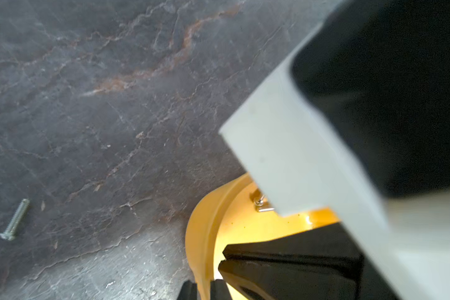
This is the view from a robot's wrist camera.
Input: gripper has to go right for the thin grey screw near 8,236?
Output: no
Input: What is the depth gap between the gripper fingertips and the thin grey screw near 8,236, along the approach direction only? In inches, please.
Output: That'd be 1.4 inches.
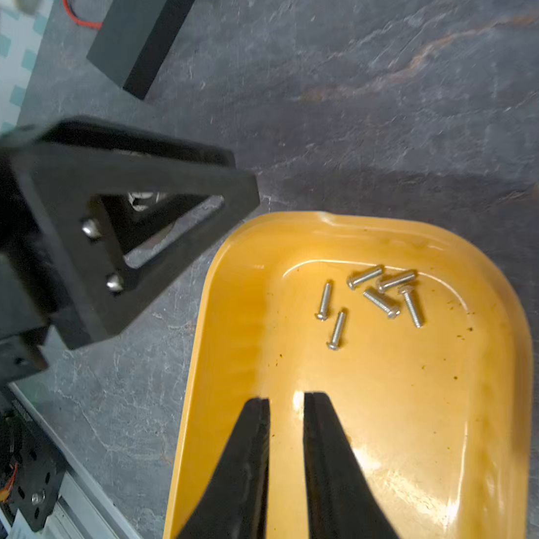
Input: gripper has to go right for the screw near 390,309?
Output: yes
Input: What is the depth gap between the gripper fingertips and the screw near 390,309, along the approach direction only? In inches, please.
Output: That'd be 4.1 inches.
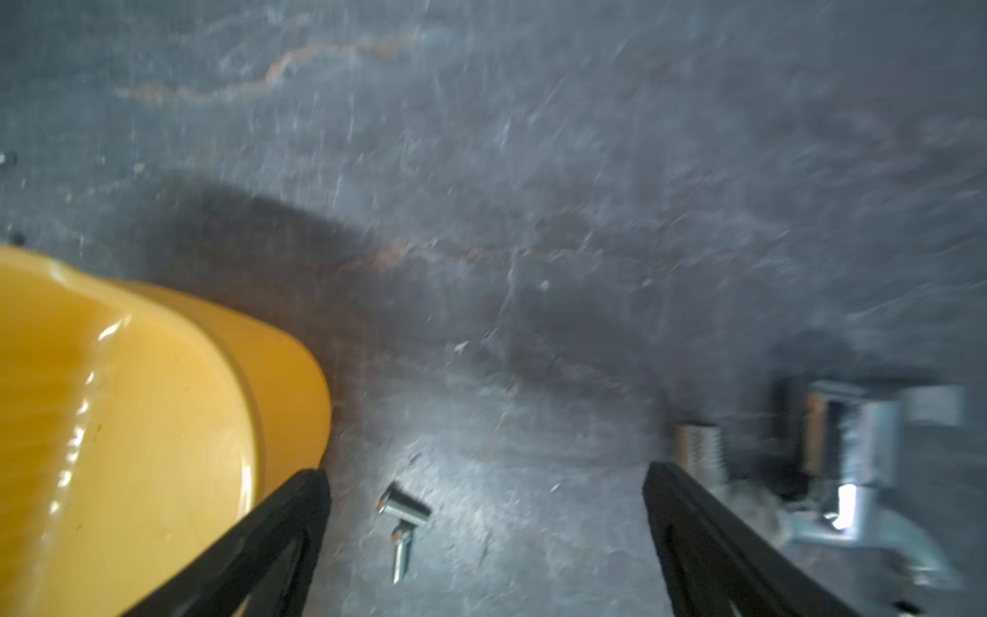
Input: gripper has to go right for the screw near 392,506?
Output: no
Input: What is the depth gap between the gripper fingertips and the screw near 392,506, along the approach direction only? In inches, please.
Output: That'd be 1.7 inches.
